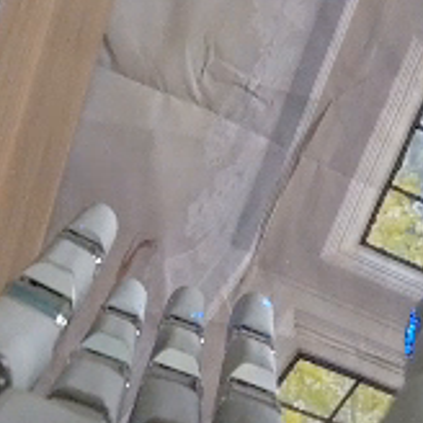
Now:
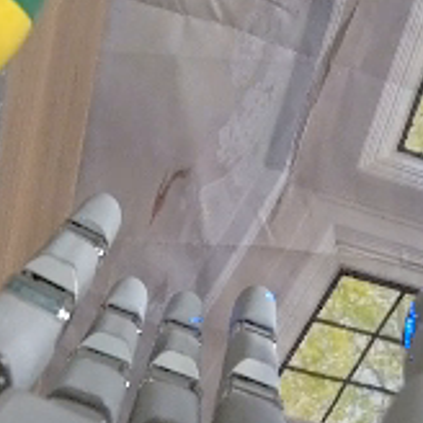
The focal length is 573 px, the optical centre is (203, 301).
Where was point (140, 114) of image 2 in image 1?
[113, 182]
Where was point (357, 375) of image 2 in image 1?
out of view
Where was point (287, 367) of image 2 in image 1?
out of view
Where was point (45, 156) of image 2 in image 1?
[8, 214]
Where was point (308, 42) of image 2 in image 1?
[280, 133]
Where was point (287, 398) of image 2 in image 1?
out of view
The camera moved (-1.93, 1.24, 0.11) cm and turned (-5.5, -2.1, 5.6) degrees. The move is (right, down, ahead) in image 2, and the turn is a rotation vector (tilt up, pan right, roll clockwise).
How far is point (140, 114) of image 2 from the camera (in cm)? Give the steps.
In image 1: (113, 182)
Lens distortion: small, but non-square pixels can throw off triangulation
Estimated depth ≈ 53.0 cm
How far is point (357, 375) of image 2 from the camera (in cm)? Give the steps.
In image 1: out of view, so can't triangulate
Estimated depth ≈ 61.2 cm
